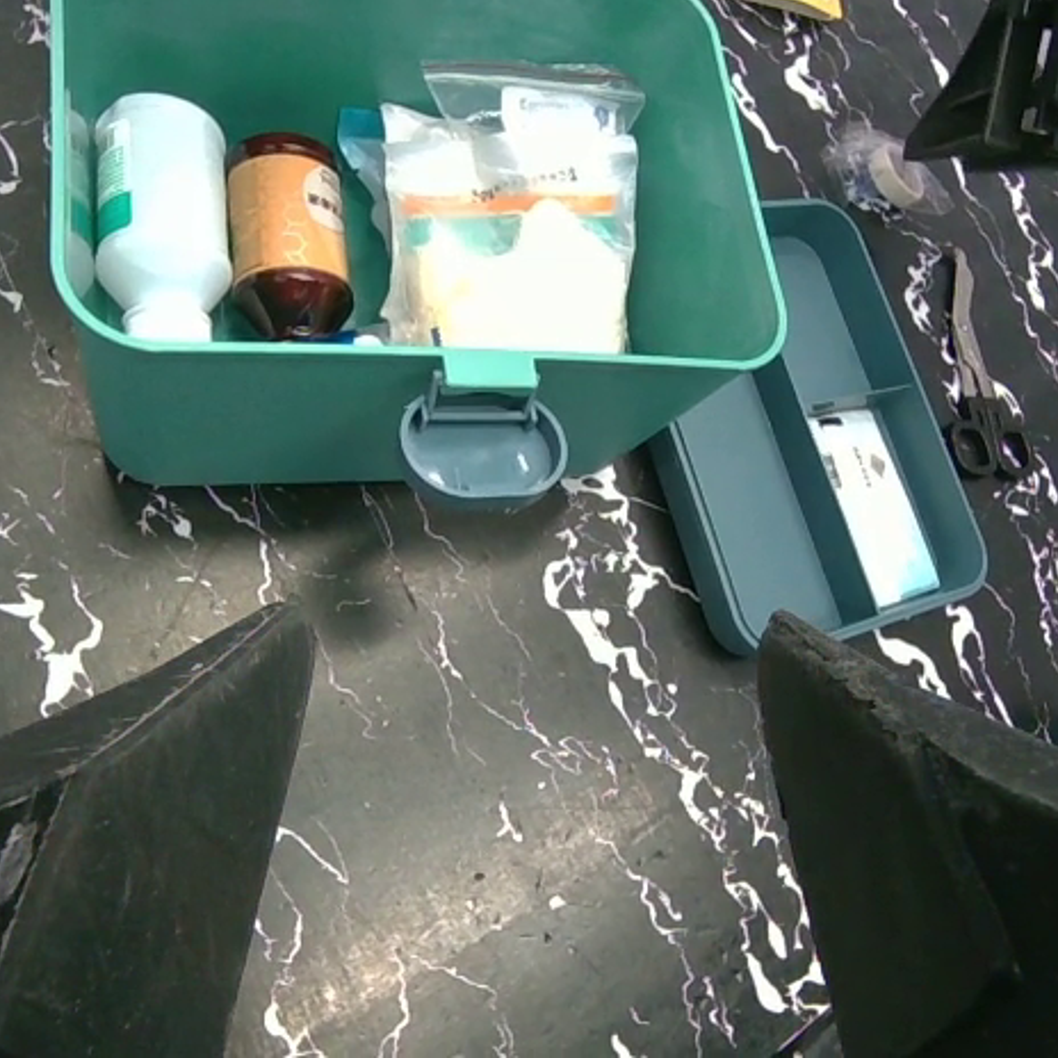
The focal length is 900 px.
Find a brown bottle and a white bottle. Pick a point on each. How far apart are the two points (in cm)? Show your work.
Brown bottle: at (288, 238), depth ≈ 32.2 cm
White bottle: at (149, 217), depth ≈ 30.3 cm
Difference across the image ≈ 4.3 cm
Depth difference = 32.2 − 30.3 = 1.9 cm
Straight-line distance = √(difference across the image² + depth difference²) = √(4.3² + 1.9²) = 4.7 cm
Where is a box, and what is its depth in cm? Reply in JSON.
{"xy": [400, 400], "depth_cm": 26.7}
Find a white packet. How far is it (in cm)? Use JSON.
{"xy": [874, 489], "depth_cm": 44.6}
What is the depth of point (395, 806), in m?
0.32
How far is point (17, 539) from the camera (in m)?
0.30
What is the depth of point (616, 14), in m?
0.33
